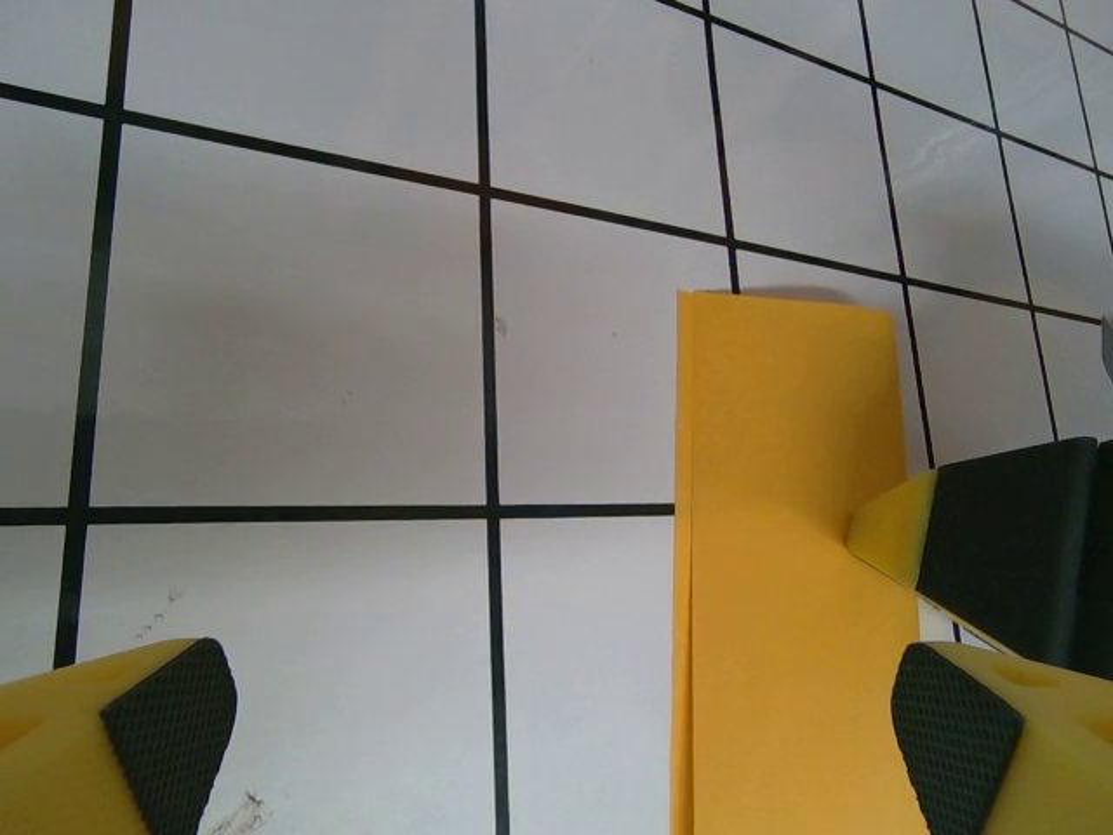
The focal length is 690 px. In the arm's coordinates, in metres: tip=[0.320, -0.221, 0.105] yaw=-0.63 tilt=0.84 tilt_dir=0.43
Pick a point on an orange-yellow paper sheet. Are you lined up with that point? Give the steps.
Orange-yellow paper sheet: pixel (793, 634)
Going straight down, the gripper lands at: (381, 635)
Gap right in the image ≈ 0.142 m
Gap up in the image ≈ -0.003 m
Image right, in the arm's axes = (cos(yaw), sin(yaw)) = (cos(-0.63), sin(-0.63)) = (0.808, -0.589)
Image up, in the arm's axes = (-sin(yaw), cos(yaw)) = (0.589, 0.808)
Move = gap right * image right + gap up * image up = 0.142 * (0.808, -0.589) + (-0.003) * (0.589, 0.808) = (0.113, -0.086) m
Target = tip + move = (0.320, -0.221) + (0.113, -0.086) = (0.433, -0.307) m
Length of the move = sqrt(0.113^2 + (-0.086)^2) = 0.142 m
Lined up (within 0.02 m)? 0.142 >= 0.02, so no
